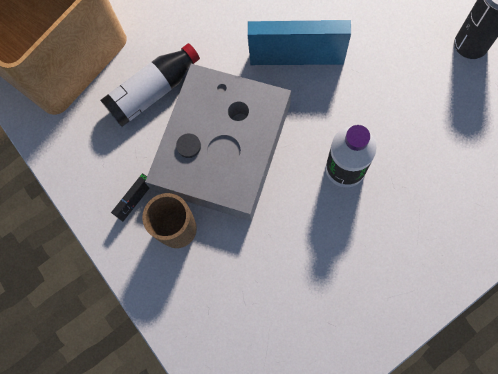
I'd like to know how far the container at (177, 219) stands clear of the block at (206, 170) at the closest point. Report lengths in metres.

0.013

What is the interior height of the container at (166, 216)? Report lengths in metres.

0.079

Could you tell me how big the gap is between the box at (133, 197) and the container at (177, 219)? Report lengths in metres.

0.042

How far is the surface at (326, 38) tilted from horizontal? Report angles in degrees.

90

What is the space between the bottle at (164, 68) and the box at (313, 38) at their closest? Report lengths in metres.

0.077

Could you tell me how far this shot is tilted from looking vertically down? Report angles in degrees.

16

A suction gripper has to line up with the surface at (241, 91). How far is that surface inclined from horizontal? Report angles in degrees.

0

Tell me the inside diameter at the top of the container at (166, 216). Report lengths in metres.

0.053

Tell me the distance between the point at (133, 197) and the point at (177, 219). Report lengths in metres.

0.071

